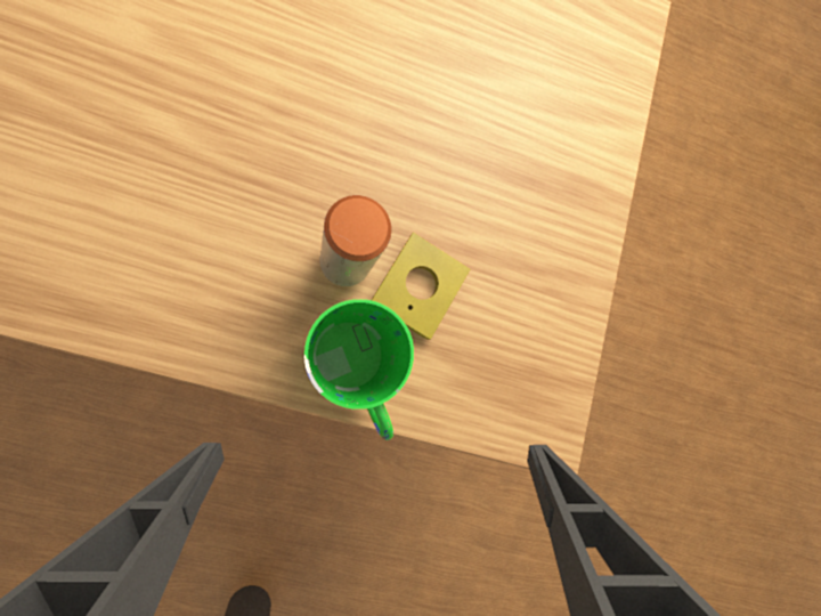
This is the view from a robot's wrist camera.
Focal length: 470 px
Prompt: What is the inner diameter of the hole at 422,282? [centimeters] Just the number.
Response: 3.6

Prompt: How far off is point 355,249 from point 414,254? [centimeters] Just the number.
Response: 14.3

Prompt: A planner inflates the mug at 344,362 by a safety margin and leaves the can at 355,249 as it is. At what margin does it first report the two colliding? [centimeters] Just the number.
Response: 2.7

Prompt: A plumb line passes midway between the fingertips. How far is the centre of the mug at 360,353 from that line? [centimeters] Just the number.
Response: 3.7

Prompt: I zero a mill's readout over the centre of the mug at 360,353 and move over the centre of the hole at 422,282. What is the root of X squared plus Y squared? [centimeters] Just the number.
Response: 10.6

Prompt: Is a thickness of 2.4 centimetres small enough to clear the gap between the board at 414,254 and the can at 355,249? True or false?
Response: False.

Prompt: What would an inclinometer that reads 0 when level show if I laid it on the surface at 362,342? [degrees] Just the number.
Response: 0

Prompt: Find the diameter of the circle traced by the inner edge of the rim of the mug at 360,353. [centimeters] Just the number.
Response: 8.2

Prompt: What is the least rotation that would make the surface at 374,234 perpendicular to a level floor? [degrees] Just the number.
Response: 90

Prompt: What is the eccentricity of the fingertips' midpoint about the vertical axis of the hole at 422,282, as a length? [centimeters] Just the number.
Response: 14.3

